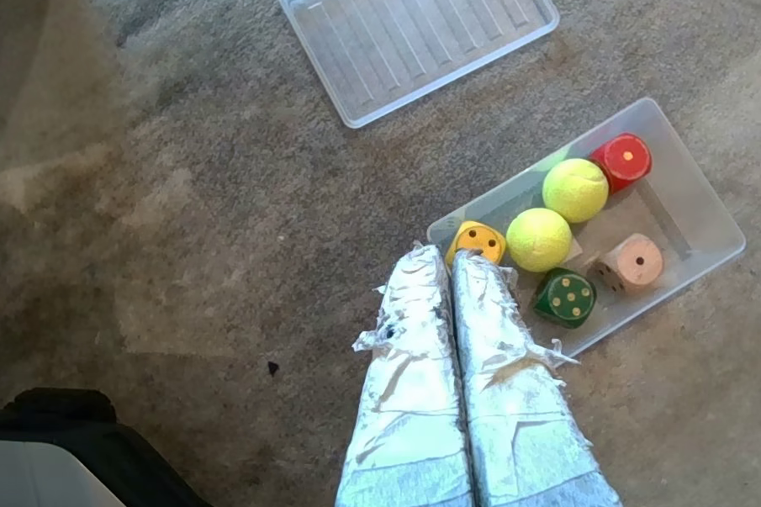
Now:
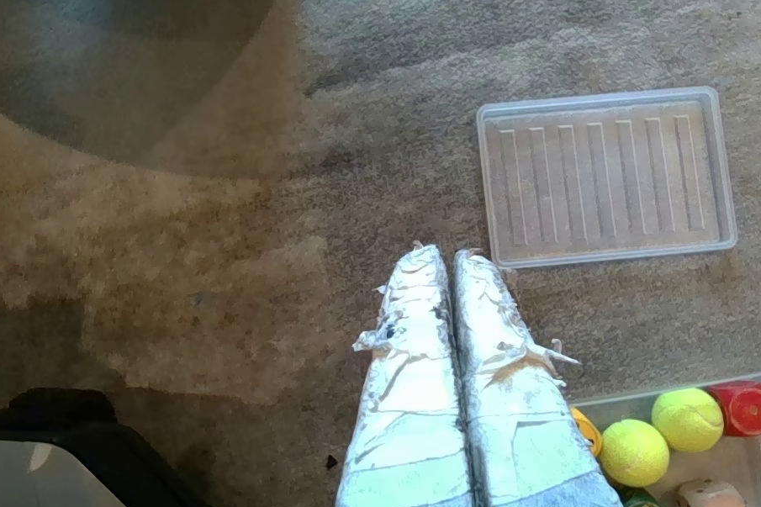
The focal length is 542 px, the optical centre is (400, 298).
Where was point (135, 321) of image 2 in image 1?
[41, 315]
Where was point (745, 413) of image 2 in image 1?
[622, 161]
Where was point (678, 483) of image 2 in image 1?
[595, 258]
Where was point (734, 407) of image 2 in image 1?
[610, 160]
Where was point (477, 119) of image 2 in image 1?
[283, 6]
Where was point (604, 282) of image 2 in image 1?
[457, 105]
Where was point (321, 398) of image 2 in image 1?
[241, 313]
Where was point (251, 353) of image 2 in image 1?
[160, 299]
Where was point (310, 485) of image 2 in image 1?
[263, 396]
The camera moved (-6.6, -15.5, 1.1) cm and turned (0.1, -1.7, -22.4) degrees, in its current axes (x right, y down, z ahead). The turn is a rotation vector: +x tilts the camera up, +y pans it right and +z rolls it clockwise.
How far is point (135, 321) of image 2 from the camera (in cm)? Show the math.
Same point in image 1: (41, 315)
Lens distortion: small
With the camera's turn undone = (41, 315) rotated by (-0.1, 1.7, 22.4) degrees = (83, 183)
Parallax in y = 183 - 321 = -138 px
Pixels from centre = 183 - 298 = -115 px
Depth = (focal length * move down - pixels from centre * move ahead) / parallax = (542 * (-15.5) - (-115) * 1.1) / (-138) = (-8401 - (-126.5)) / (-138) = -8274.5 / (-138) = 60.0 cm
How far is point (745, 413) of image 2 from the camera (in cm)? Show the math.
Same point in image 1: (622, 161)
Lens distortion: small
With the camera's turn undone = (622, 161) rotated by (-0.1, 1.7, 22.4) degrees = (677, 259)
Parallax in y = 259 - 413 = -154 px
Pixels from centre = 259 - 298 = -39 px
Depth = (focal length * move down - pixels from centre * move ahead) / parallax = (542 * (-15.5) - (-39) * 1.1) / (-154) = (-8401 - (-42.9)) / (-154) = -8358.1 / (-154) = 54.3 cm
